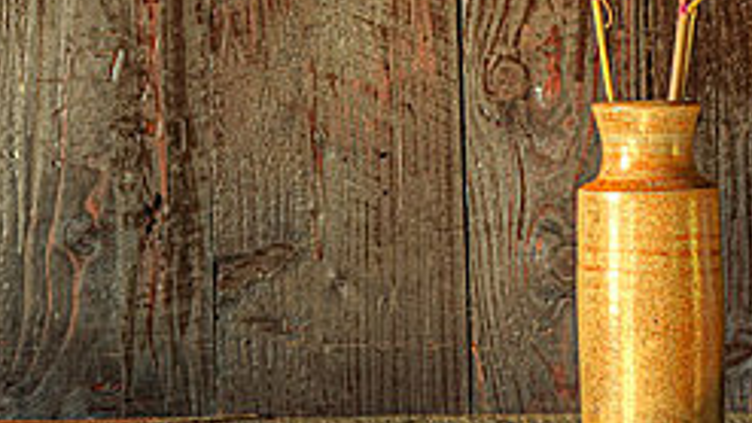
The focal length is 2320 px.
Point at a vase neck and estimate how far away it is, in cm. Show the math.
Location: (646, 141)
Endpoints: (601, 138), (692, 144)
Size in the image = sqrt((692 - 601)**2 + (144 - 138)**2) = 91 px
Physical size ~ 4.7 cm
Distance = focal length * physical size / size in the image = 2320 * 4.7 / 91 = 119.8 cm
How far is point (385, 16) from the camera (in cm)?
130.8
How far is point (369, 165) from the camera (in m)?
1.309
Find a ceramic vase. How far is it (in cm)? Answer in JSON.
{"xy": [650, 290], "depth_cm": 116.5}
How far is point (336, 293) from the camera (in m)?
1.309
